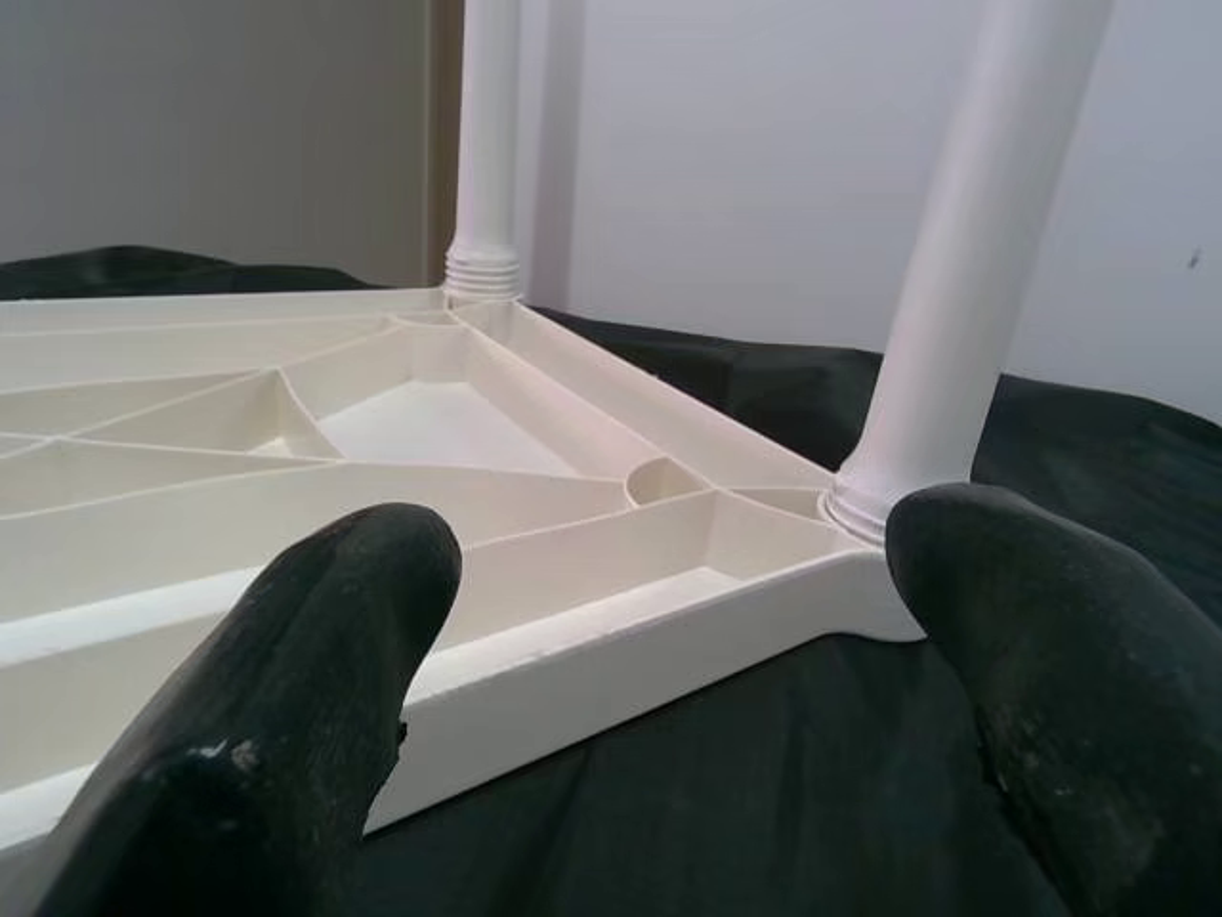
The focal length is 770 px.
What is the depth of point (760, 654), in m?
0.25
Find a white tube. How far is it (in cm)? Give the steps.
Location: (1012, 128)
Edge pixels: (917, 246), (1026, 282)
Apparent size = √((1026 - 917)² + (282 - 246)²) = 115 px
Physical size ≈ 3.5 cm
Distance = focal length · physical size / apparent size = 770 · 3.5 / 115 = 23.4 cm
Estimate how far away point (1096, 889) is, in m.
0.06
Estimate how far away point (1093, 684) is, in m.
0.07
